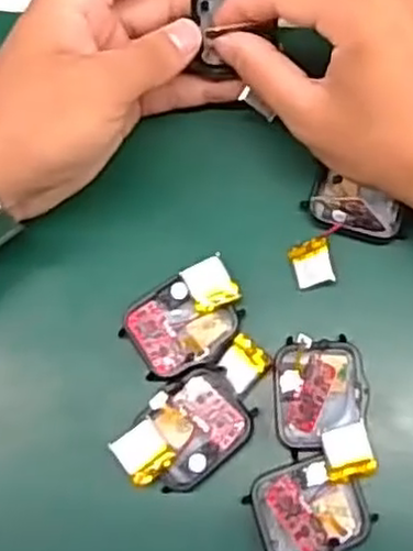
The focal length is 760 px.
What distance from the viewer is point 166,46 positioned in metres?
0.32

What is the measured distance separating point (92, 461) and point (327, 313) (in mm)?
119

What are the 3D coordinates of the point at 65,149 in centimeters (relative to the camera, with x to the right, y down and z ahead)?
(-5.4, -5.0, 30.2)

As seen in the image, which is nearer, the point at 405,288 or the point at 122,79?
the point at 122,79

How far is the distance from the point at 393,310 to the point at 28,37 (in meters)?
0.19

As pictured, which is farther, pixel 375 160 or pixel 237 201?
pixel 237 201

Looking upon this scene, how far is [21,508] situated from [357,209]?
18.9 cm

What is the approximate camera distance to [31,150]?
0.30m

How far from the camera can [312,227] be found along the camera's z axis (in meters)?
0.35

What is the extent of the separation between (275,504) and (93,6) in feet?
0.70

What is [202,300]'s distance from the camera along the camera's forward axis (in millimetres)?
331

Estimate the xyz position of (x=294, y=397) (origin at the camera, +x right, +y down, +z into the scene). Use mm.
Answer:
(38, 50, 322)

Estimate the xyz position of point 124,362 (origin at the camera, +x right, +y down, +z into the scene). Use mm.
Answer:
(-35, 37, 350)

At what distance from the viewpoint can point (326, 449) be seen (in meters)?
0.31

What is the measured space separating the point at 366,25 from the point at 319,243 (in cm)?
10.3

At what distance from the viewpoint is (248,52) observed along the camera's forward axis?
0.32 m

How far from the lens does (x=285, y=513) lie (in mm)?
310

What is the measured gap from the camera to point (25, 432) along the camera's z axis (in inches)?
13.64

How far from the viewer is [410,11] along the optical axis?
0.27 metres

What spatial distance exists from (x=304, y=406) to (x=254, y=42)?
15.4 cm
